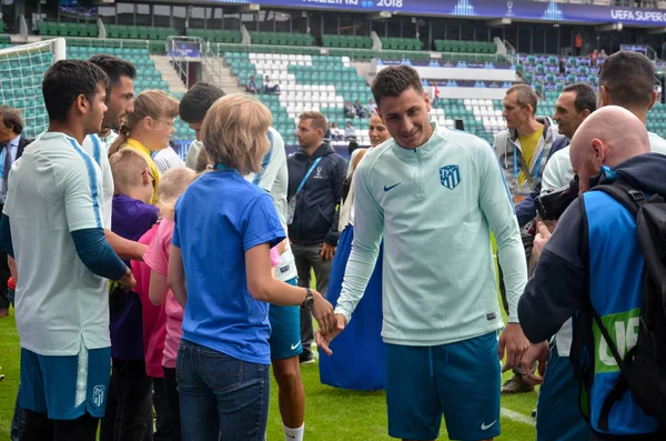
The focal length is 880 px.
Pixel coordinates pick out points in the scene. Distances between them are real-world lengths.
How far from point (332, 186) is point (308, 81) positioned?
80.2 feet

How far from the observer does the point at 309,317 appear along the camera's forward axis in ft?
23.2

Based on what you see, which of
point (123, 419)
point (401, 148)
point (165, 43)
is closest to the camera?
point (401, 148)

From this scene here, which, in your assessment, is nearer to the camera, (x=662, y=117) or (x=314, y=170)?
(x=314, y=170)

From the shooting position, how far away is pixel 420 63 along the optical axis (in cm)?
3441

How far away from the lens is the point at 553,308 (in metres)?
2.33

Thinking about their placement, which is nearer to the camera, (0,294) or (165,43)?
(0,294)

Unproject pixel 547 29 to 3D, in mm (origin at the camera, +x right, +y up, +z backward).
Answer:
(10034, 8919, -41344)

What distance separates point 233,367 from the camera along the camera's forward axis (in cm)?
282

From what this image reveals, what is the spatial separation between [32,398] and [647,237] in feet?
7.47

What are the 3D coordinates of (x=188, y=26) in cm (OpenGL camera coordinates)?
(-557, 747, -3403)

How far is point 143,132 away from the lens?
14.6ft

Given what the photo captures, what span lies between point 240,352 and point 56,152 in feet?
3.35

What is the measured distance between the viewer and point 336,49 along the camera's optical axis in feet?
112

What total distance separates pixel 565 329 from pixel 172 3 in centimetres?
3256

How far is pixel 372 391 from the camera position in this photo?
238 inches

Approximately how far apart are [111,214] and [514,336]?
1.81 metres

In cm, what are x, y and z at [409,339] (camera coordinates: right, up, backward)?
(27, -42, -316)

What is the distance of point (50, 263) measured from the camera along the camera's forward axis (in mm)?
3186

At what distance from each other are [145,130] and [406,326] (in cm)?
195

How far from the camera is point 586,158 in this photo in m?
2.45

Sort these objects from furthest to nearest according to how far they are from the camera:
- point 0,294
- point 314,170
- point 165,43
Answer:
point 165,43 > point 0,294 > point 314,170

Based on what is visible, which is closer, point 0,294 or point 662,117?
point 0,294
